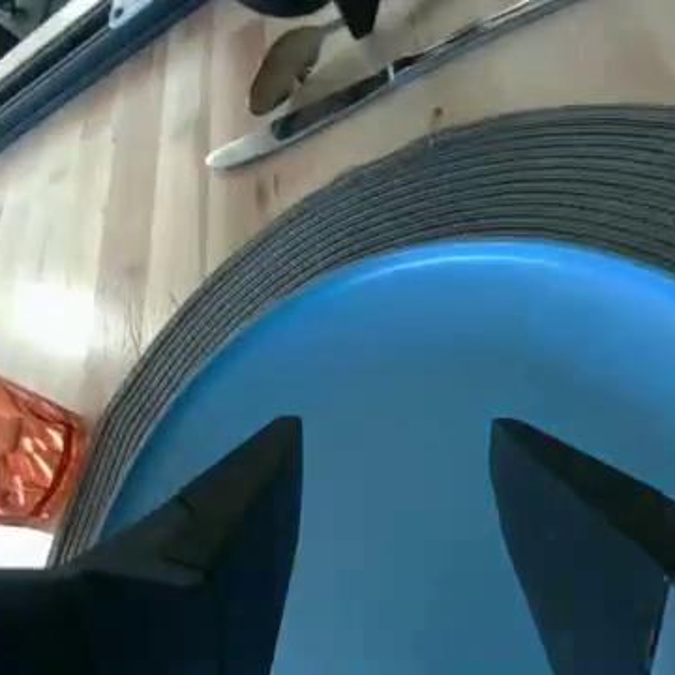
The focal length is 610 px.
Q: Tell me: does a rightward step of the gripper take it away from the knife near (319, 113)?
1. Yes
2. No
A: 1. Yes
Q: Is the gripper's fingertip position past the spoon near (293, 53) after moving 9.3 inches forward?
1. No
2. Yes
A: 1. No
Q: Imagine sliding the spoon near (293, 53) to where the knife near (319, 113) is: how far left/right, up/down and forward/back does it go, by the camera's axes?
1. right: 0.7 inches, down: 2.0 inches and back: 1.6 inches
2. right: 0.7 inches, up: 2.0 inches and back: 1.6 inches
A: 1. right: 0.7 inches, down: 2.0 inches and back: 1.6 inches
